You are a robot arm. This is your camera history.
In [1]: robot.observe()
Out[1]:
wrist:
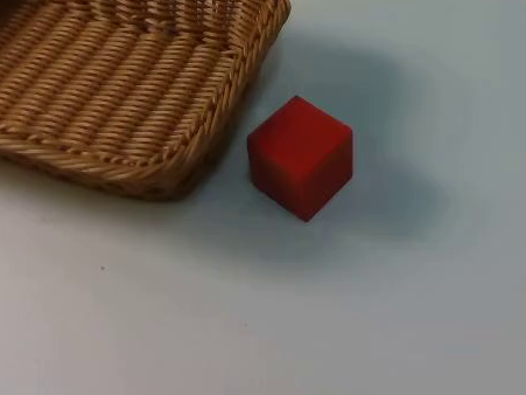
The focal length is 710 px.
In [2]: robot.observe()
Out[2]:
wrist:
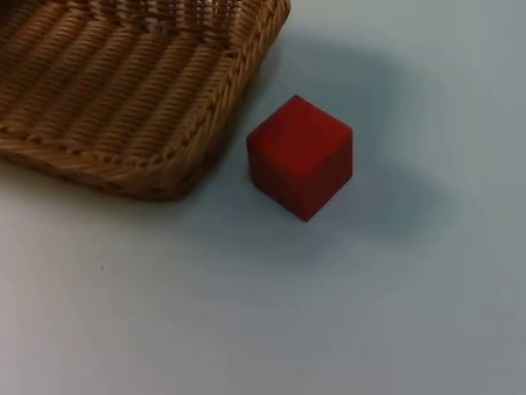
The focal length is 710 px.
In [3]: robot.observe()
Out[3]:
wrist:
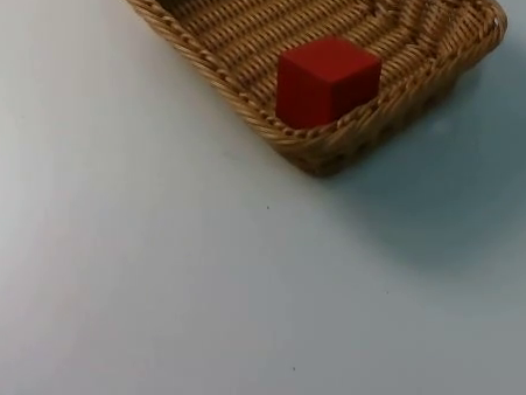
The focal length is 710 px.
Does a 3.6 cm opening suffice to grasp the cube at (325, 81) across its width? no
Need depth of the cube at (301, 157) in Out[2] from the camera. 43.1 cm
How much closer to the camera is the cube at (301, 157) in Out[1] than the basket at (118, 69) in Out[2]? 10.9 cm
